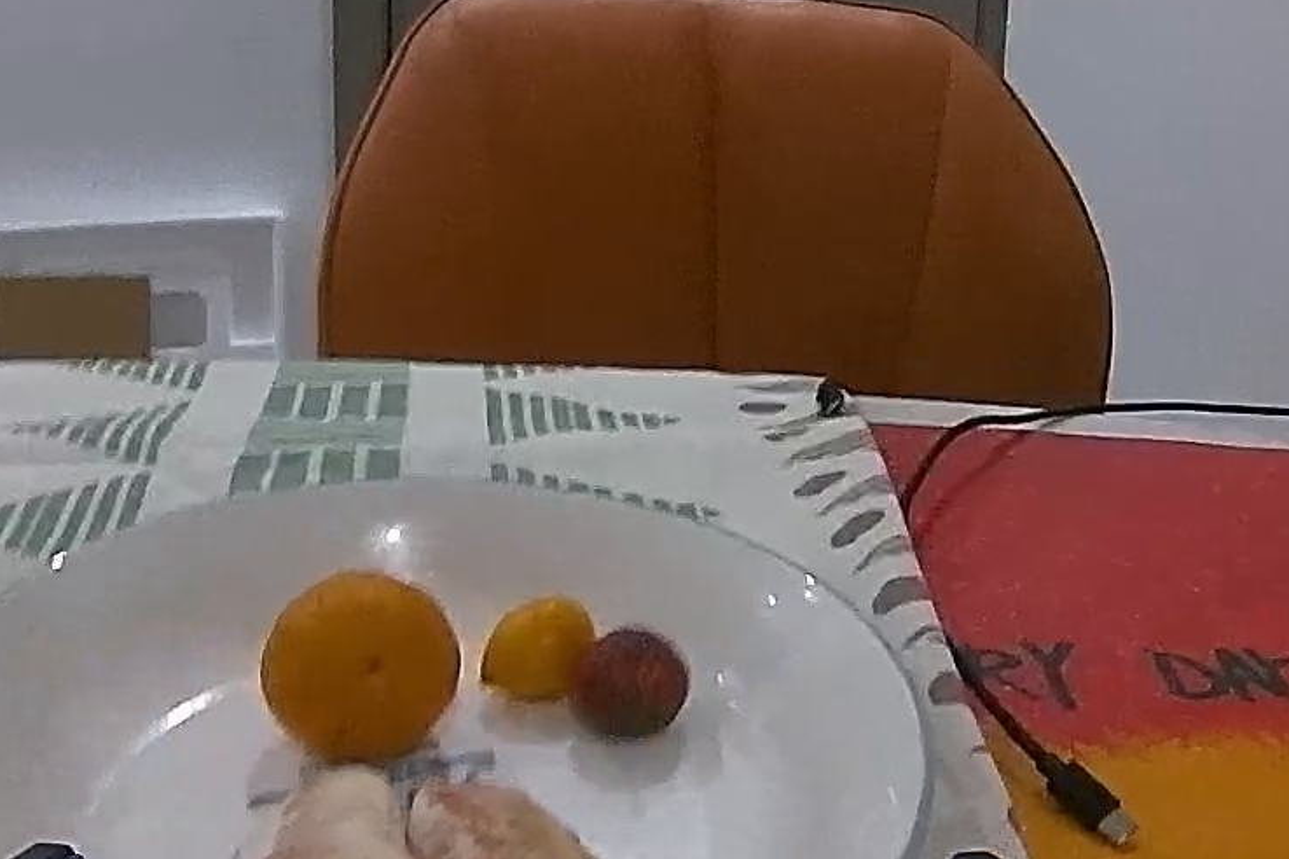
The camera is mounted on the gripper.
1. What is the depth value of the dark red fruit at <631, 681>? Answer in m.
~0.295 m
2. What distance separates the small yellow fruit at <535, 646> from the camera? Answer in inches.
~11.9 in
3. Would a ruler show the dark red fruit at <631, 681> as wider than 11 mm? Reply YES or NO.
YES
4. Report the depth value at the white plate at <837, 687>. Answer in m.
~0.270 m
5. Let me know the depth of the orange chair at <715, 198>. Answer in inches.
~31.1 in
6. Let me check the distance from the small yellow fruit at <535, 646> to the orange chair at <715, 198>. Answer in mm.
~558 mm
